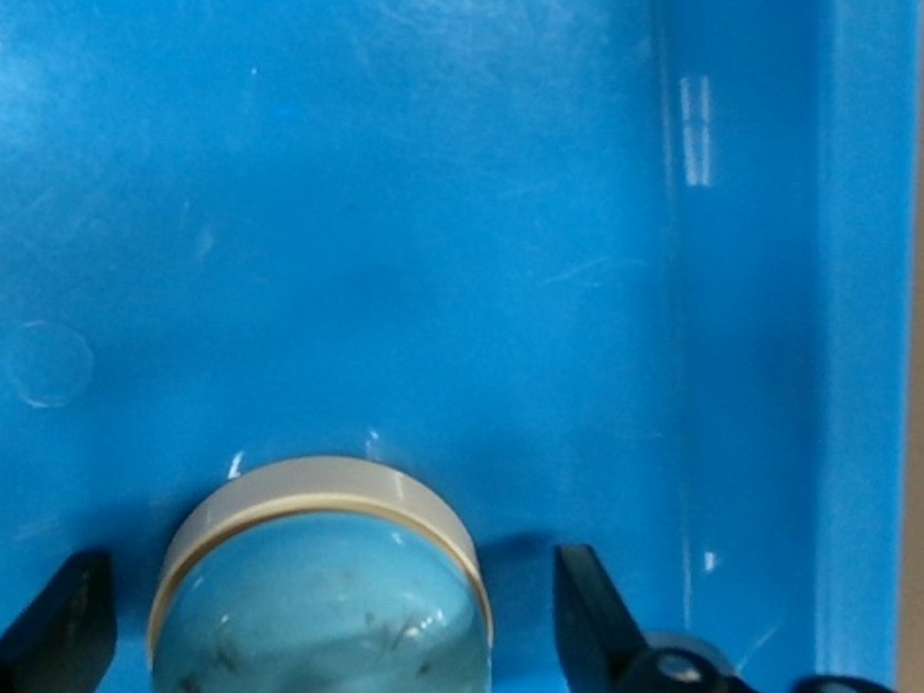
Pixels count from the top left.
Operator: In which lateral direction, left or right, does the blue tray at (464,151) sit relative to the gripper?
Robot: Right
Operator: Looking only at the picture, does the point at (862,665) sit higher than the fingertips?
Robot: No
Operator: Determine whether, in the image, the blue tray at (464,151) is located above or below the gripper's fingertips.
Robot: Above
